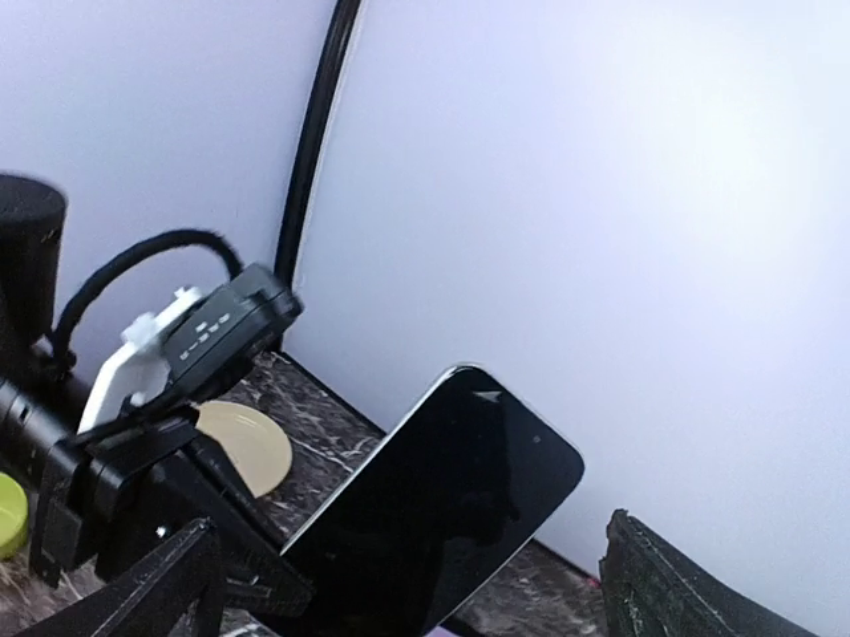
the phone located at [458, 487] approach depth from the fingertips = 2 in
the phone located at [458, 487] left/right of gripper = right
